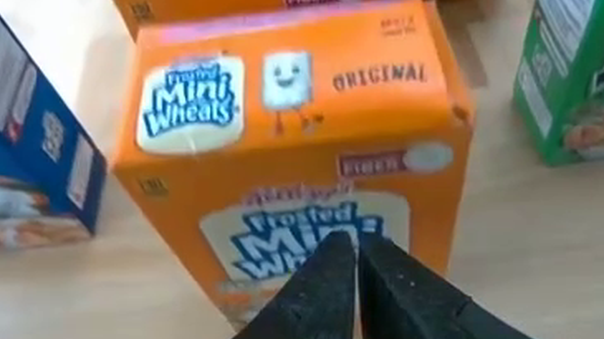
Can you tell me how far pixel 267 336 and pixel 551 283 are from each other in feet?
0.550

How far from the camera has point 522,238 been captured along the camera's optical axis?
0.211 metres

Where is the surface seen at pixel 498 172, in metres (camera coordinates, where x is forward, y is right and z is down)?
(0.228, 0.084, 0.001)

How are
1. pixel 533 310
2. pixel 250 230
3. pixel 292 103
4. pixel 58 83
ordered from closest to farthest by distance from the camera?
pixel 292 103
pixel 250 230
pixel 533 310
pixel 58 83

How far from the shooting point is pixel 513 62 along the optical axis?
12.56 inches

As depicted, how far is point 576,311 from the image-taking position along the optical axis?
0.192 m

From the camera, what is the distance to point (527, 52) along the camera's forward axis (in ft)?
0.725

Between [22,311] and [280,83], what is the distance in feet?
0.592

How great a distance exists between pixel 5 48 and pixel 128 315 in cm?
11.0

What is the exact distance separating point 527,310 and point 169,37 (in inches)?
6.20

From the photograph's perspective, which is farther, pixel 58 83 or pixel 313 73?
pixel 58 83

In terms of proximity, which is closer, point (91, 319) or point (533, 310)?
point (533, 310)

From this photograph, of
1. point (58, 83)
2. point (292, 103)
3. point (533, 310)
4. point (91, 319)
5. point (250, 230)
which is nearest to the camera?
point (292, 103)

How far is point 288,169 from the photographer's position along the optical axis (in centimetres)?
10.7

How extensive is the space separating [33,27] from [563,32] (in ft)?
1.226

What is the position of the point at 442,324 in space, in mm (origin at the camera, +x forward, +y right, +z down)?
(67, 18, 19)

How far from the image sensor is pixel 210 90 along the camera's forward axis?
10.7 cm

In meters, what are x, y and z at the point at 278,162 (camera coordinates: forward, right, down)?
(0.106, -0.005, -0.001)

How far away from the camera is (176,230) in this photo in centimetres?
12.6

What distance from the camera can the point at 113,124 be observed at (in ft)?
1.105

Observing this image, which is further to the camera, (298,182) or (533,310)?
(533,310)

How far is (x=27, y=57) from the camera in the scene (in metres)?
0.198

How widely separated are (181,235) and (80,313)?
4.66 inches
